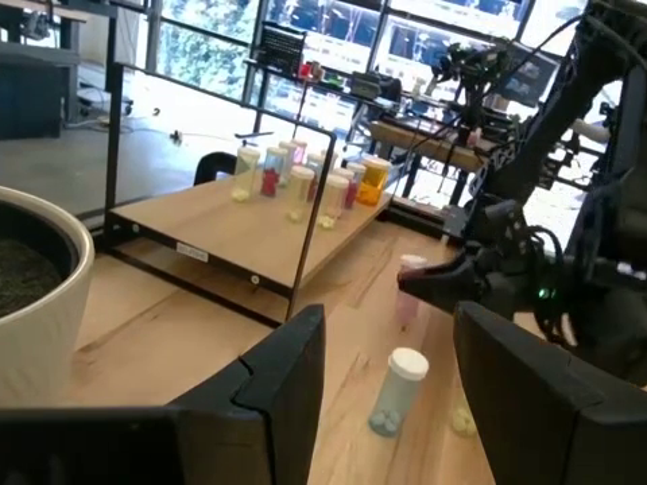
(1) In terms of depth, which comes first from the camera: point (177, 291) or point (618, 329)? Answer in a sentence.
Solution: Between point (618, 329) and point (177, 291), the nearer to the camera turns out to be point (618, 329).
(2) Camera-to-point (484, 260) range? Answer in a sentence.
Solution: The range from the camera to point (484, 260) is 41.2 cm.
(3) As seen in the photo, which lies farther from the camera: point (417, 294) or point (430, 213)? Answer in a sentence.
Solution: Between point (417, 294) and point (430, 213), the one lying at greater depth is point (430, 213).
(4) what depth is point (158, 255) at
Answer in a sentence.
Solution: The range from the camera to point (158, 255) is 46.2 cm.
(5) the depth at point (250, 369)? Answer in a sentence.
Solution: The distance between the camera and point (250, 369) comes out to 7.0 cm.
(6) How far is point (484, 260) away from point (177, 291)? Answer in a sentence.
Solution: Point (484, 260) and point (177, 291) are 29.3 cm apart.
